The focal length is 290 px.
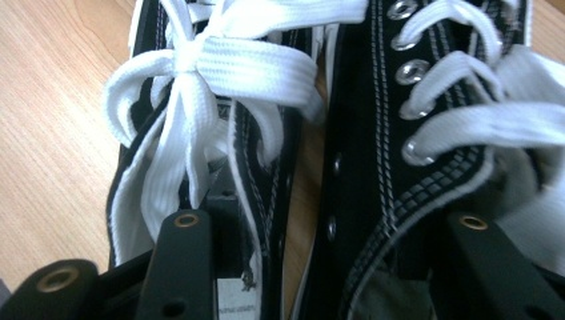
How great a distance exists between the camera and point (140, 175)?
0.085 metres

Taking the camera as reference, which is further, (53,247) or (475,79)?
(53,247)

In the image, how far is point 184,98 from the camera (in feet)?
0.250

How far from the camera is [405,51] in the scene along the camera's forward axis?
0.324ft

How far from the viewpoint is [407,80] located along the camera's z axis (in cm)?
9.2

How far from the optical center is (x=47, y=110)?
0.514 feet

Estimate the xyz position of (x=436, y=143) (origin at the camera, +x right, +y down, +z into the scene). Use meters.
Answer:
(0.037, -0.004, 0.070)

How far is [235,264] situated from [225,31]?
2.47 inches

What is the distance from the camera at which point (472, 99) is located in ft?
0.245

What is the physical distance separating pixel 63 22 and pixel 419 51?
0.188 metres

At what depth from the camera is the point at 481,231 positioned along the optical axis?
6.2cm

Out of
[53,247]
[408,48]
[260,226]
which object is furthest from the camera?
[53,247]

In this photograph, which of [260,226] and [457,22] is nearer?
[260,226]

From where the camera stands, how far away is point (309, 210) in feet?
0.485

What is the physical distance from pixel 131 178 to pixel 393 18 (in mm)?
106

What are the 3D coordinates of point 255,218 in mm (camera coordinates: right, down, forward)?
(-7, 14, 72)

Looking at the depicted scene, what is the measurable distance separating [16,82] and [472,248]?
0.219m

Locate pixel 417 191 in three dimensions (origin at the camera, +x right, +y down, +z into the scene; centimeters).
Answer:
(3.4, 0.8, 7.1)

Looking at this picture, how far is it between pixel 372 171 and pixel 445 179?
2.3cm

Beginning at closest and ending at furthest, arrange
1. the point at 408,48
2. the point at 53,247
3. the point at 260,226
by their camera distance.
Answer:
the point at 260,226
the point at 408,48
the point at 53,247

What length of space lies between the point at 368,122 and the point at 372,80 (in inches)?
0.67

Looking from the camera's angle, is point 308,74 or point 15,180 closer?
point 308,74

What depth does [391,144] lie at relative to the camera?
0.084 m
